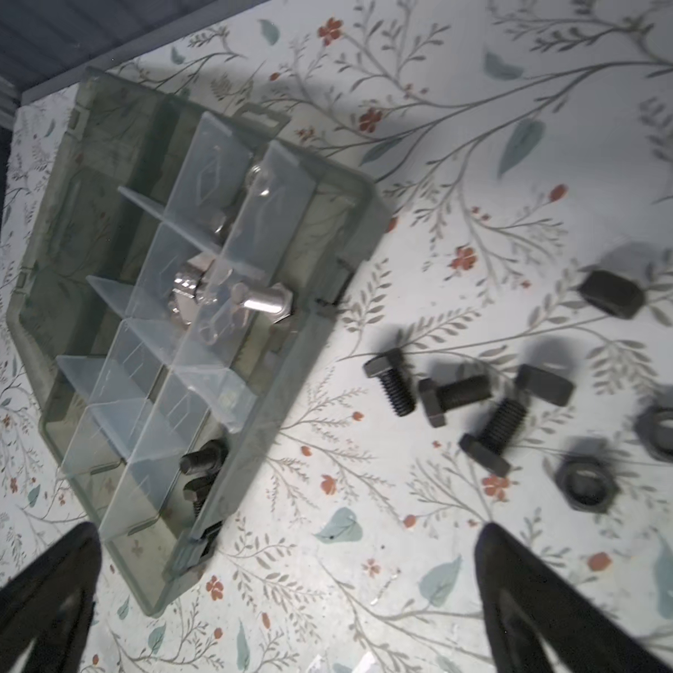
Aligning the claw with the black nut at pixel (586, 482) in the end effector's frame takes 5.5 inches right and 2.0 inches down.
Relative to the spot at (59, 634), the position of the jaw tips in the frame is higher.
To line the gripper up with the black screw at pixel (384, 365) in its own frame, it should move 2.2 inches right and 1.0 inches down.
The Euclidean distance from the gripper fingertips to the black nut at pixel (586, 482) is 6.4 inches.
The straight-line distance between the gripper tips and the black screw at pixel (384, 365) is 5.2 inches.
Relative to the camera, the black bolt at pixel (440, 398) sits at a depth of 7.8 inches.
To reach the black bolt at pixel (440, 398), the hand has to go right.
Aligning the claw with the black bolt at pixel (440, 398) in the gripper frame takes 3.2 inches right and 1.3 inches down.
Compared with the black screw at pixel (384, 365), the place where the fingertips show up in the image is lower.
